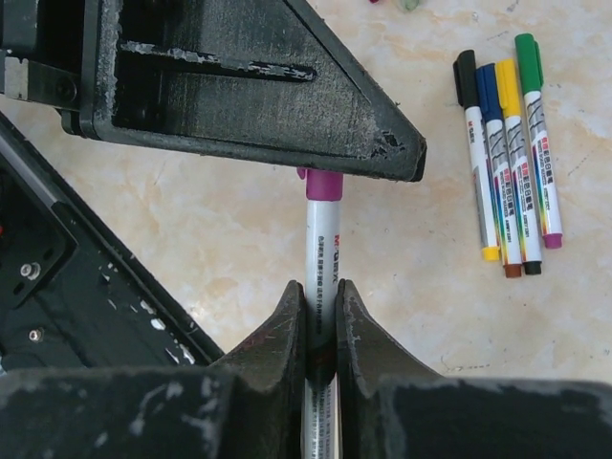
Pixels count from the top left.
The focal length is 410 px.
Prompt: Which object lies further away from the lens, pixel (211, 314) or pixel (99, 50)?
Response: pixel (211, 314)

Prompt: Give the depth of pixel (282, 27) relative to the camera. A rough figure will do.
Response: around 11 cm

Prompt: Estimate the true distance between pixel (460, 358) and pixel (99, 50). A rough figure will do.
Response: around 23 cm

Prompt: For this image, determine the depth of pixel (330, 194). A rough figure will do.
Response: around 14 cm

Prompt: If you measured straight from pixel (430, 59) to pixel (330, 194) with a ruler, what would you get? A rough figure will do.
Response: around 20 cm

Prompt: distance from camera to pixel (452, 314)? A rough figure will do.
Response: around 24 cm

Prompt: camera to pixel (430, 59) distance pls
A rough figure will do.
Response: around 28 cm

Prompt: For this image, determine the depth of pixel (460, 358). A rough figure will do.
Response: around 24 cm

